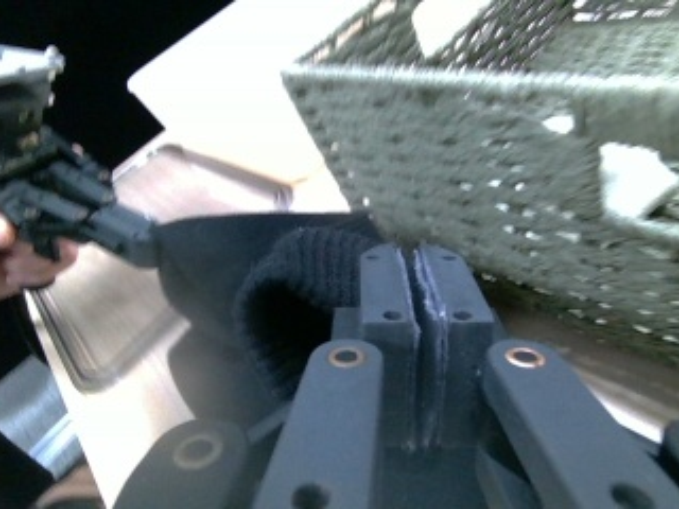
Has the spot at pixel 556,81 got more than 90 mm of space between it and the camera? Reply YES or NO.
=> YES
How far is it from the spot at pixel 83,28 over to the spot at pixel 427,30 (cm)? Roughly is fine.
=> Roughly 104 cm.
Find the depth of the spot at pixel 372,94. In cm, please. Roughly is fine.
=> I'd estimate 18 cm.
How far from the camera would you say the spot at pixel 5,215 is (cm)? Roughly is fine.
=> Maybe 26 cm.
